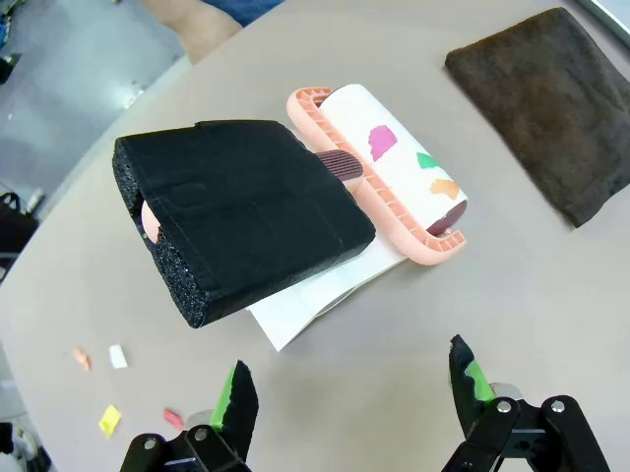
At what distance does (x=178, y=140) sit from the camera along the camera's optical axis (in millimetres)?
124

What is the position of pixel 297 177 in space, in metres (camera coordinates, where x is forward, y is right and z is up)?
(0.145, -0.007, 0.026)

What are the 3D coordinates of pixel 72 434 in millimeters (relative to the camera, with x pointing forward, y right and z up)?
(262, -244, -194)

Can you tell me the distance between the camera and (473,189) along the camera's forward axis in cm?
23.6

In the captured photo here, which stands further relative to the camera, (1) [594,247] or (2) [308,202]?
(1) [594,247]

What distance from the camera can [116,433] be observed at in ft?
0.832

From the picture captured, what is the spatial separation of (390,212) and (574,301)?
159 mm

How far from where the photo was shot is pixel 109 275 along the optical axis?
0.280 metres

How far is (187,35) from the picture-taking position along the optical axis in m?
0.394

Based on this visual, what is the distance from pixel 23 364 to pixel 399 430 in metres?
0.393

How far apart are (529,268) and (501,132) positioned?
10.4 cm

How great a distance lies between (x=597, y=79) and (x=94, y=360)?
1.672 feet

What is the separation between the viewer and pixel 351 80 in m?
0.269

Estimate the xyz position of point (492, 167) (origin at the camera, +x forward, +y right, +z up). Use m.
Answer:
(0.236, 0.130, 0.054)

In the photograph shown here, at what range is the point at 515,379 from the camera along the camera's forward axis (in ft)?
0.678

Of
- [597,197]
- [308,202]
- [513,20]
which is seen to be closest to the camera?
[308,202]

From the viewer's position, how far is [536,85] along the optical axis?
225mm

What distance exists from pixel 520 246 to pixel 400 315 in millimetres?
99

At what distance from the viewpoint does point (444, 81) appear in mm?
255

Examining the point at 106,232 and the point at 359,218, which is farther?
the point at 106,232

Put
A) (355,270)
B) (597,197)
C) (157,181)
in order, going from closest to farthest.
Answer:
1. (157,181)
2. (355,270)
3. (597,197)

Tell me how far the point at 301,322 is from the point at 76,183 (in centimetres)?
28.4

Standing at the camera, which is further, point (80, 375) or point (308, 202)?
point (80, 375)
